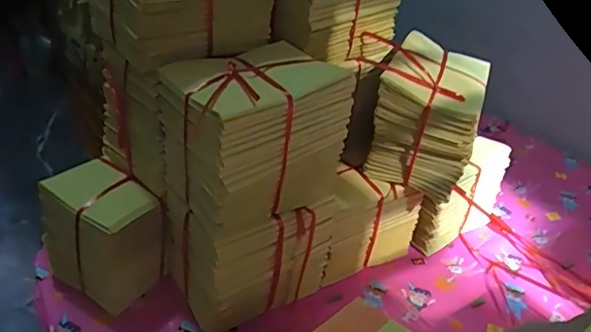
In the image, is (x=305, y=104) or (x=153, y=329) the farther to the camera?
(x=153, y=329)

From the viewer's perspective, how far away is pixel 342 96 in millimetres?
511

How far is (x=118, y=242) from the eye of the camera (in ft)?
1.882

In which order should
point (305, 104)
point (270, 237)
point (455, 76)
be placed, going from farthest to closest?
point (455, 76), point (270, 237), point (305, 104)

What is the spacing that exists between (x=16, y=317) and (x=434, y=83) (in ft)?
4.981

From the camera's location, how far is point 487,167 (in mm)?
768

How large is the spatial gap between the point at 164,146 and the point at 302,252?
0.201 metres

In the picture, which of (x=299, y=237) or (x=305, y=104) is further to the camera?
(x=299, y=237)

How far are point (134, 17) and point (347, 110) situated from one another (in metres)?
0.224

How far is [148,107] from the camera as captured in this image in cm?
53.5

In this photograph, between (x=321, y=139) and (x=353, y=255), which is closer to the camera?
(x=321, y=139)

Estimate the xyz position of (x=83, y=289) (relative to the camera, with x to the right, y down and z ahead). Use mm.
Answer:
(-258, 150, 617)

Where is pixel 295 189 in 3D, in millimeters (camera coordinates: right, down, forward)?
(0, 25, 536)

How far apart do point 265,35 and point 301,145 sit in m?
0.150

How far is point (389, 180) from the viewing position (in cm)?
65.8

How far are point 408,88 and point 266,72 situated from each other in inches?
6.98

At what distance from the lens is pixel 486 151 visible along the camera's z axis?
29.70 inches

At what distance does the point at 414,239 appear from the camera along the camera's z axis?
0.738 meters

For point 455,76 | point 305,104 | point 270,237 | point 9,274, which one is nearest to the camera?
point 305,104

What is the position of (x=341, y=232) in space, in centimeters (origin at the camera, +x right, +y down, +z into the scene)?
(5.8, 8.3, 63.5)

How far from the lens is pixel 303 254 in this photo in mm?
599

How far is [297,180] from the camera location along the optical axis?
0.530m

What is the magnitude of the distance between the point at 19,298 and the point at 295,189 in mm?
1406
